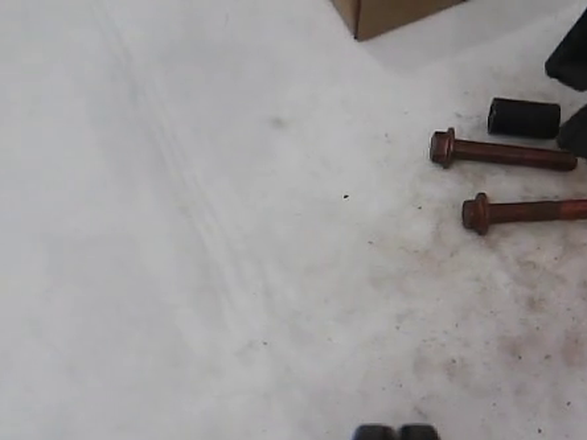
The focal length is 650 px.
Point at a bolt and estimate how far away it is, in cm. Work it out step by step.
Position in the image: (481, 212)
Edge pixels: (463, 213), (582, 219)
Size in pixels = sqrt((582 - 463)^2 + (219 - 213)^2) = 119 px
True size ≈ 6.1 cm
Depth = focal length * true size / size in pixels = 650 * 6.1 / 119 = 33.3 cm
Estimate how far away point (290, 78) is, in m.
0.344
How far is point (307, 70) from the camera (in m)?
0.346
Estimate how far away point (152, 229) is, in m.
0.308
